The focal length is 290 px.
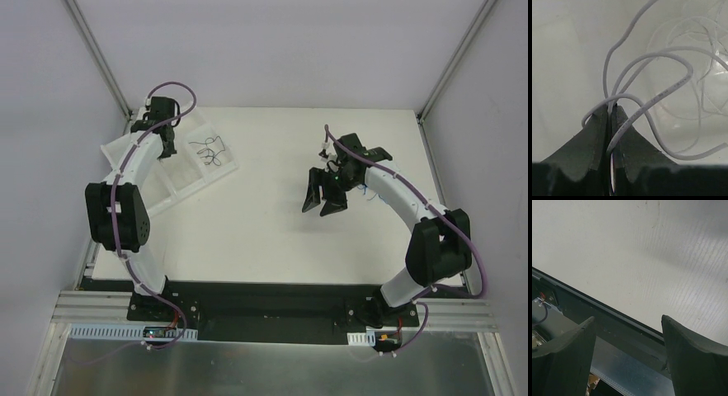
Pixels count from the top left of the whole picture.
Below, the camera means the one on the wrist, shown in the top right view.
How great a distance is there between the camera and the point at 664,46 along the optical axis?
0.258 m

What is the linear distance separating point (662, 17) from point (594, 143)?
18.1 cm

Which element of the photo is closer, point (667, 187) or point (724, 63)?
point (667, 187)

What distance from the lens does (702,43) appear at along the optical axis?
25.1cm

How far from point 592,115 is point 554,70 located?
17.7cm

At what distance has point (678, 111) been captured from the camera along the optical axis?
0.899 ft

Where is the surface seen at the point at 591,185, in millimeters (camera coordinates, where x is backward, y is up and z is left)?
(-61, -18, 8)

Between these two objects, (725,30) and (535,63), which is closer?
(725,30)

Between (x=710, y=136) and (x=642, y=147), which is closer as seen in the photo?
(x=642, y=147)

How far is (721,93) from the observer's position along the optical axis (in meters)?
0.261

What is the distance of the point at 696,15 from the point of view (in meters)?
0.245

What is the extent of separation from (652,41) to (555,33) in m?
0.096

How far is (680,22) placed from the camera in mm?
248

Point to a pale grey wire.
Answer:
(671,55)

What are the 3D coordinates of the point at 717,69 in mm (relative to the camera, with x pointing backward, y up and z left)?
(-255, 24, -74)

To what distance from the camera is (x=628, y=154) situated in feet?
0.284

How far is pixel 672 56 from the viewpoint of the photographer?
0.836ft
